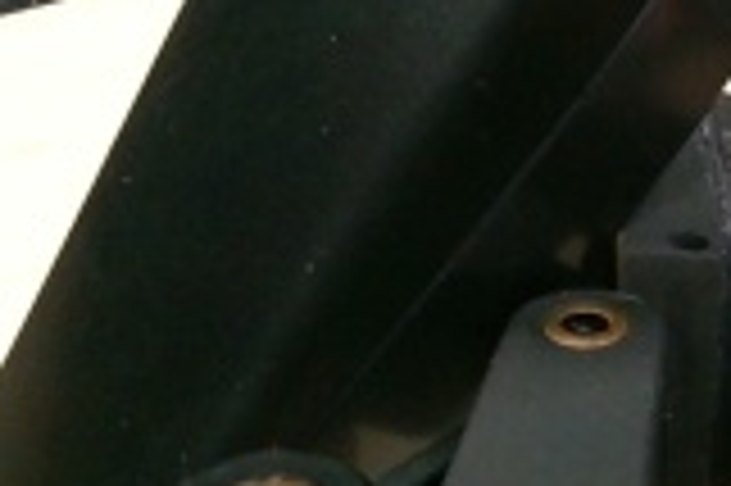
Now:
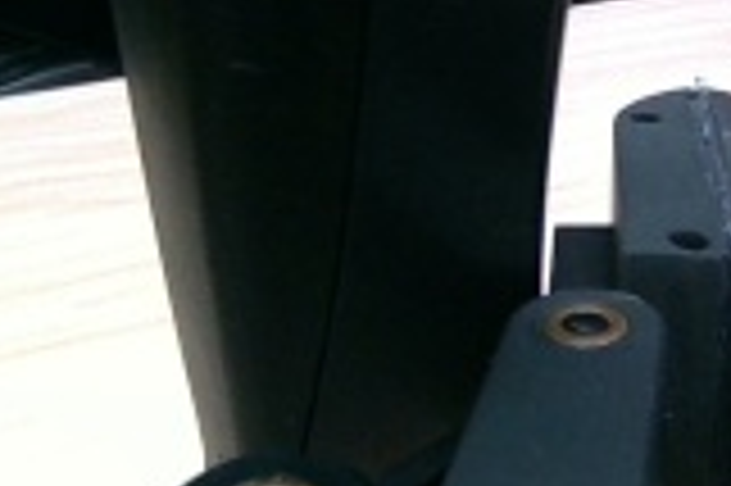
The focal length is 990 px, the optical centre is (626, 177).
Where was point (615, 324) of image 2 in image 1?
on the gripper
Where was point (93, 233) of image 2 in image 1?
out of view
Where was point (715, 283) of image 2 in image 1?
on the gripper
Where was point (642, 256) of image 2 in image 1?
on the gripper
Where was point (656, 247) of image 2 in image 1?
on the gripper
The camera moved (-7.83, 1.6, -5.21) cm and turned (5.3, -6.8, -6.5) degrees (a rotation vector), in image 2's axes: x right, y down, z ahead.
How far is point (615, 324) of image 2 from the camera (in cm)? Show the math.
Same point in image 1: it moves with the camera, so can't triangulate
Estimated depth ≈ 7.5 cm
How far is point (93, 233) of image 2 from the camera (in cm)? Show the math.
Same point in image 1: out of view, so can't triangulate
Estimated depth ≈ 37.9 cm
